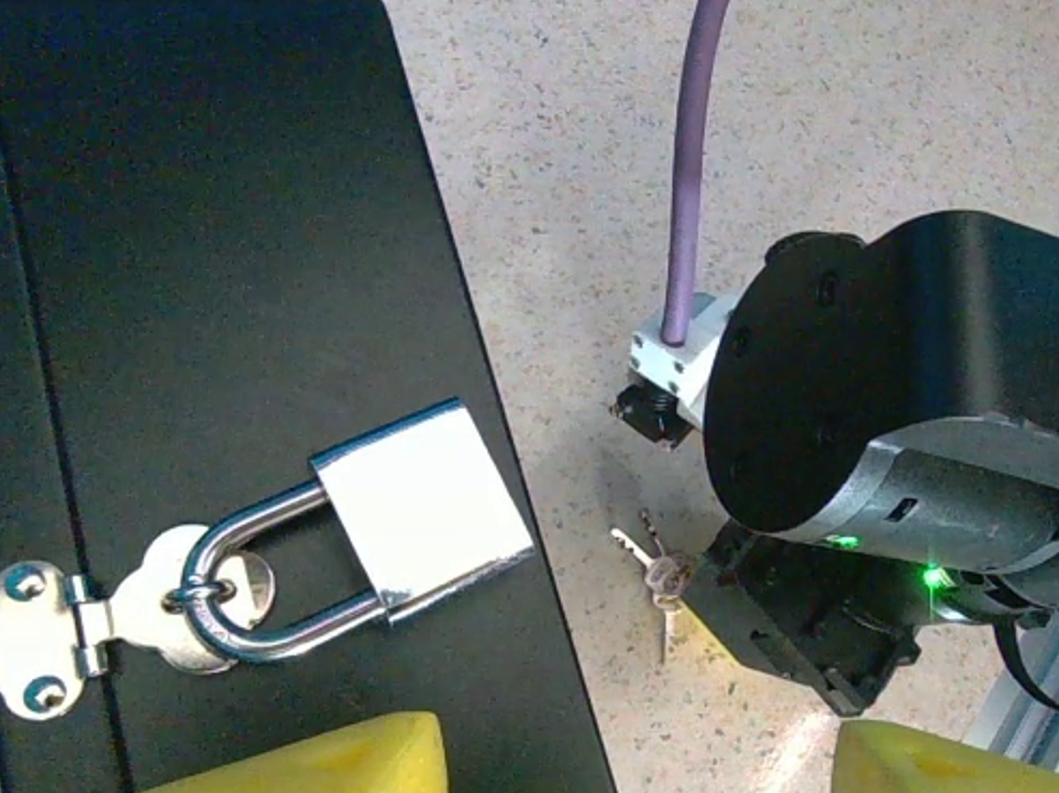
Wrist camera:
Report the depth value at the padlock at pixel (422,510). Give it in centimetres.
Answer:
13.1 cm
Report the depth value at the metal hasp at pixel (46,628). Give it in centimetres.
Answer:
11.8 cm
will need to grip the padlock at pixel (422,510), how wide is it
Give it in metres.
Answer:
0.024 m
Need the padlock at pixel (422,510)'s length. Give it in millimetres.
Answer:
51 mm
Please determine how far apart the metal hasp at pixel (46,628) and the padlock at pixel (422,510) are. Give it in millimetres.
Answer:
55 mm
